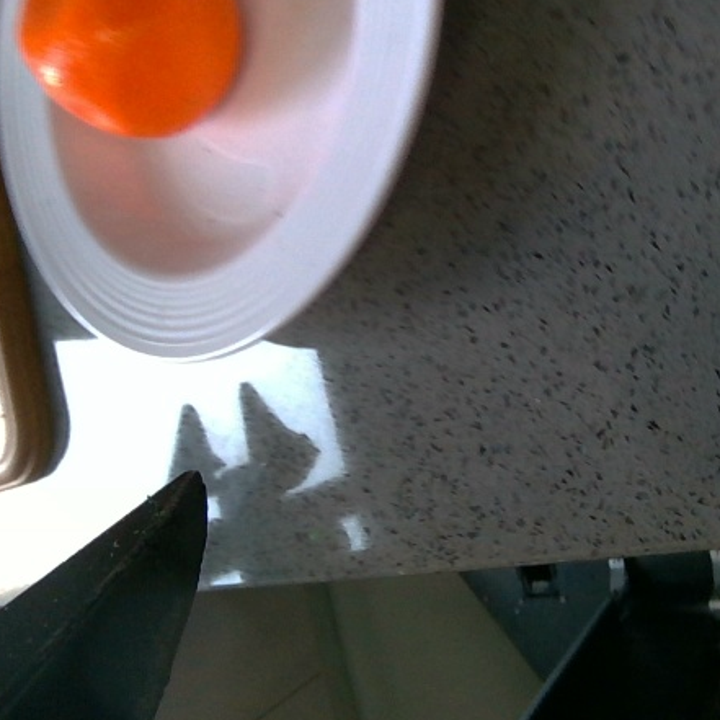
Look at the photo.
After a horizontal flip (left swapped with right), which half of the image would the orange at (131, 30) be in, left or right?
Right
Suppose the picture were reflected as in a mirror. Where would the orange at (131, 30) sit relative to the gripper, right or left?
Right
